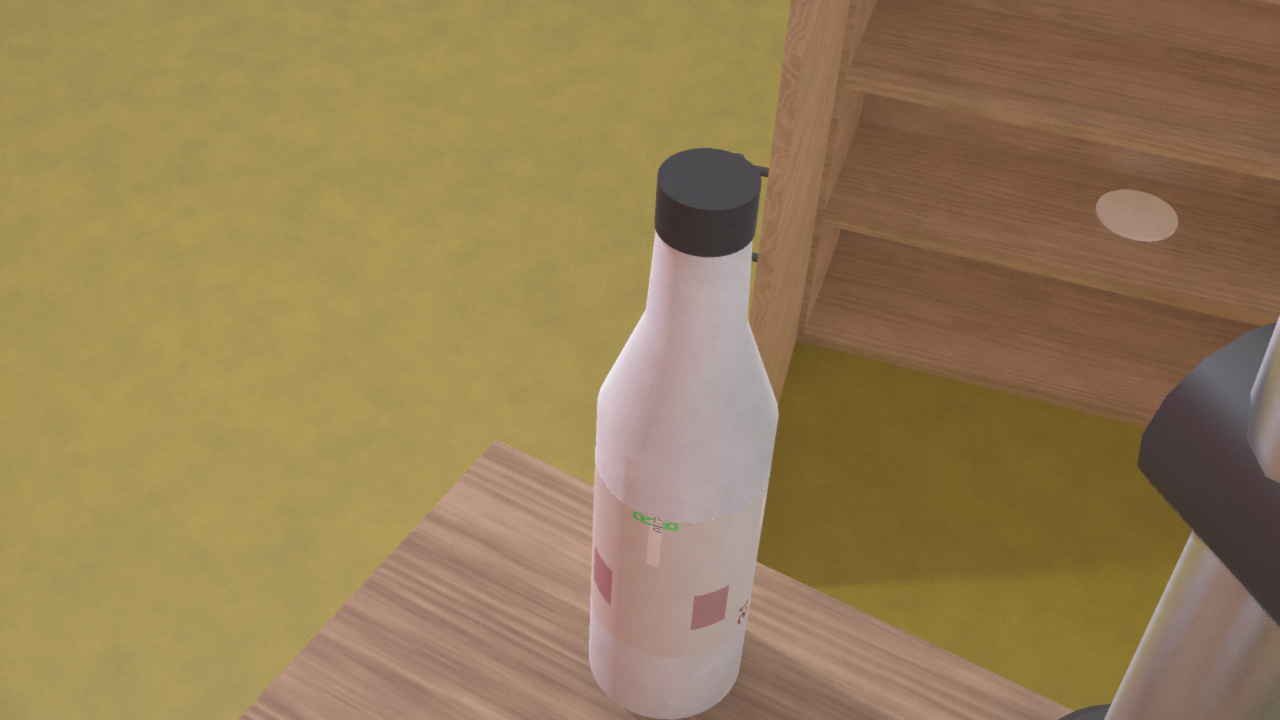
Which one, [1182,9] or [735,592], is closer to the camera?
[735,592]

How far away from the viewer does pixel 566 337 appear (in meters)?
1.807

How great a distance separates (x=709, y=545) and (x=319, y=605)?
108.5 cm

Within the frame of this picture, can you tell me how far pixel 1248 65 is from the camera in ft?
5.273

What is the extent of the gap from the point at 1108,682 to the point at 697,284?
3.899 feet

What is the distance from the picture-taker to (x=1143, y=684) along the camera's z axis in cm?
44.6

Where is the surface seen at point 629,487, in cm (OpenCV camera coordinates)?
(-0.3, 4.1, 47.5)

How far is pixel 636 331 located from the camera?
461 millimetres

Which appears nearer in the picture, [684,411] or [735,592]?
[684,411]

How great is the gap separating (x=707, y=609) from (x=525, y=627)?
4.00 inches

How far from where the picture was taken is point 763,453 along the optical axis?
47.2 centimetres

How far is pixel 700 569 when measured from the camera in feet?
1.623

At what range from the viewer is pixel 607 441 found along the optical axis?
47.3 cm

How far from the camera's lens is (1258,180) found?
1.703m

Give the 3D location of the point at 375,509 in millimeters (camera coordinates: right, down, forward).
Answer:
(-288, 163, 1592)

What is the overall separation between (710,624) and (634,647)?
0.100ft

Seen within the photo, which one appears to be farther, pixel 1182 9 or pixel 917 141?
pixel 917 141
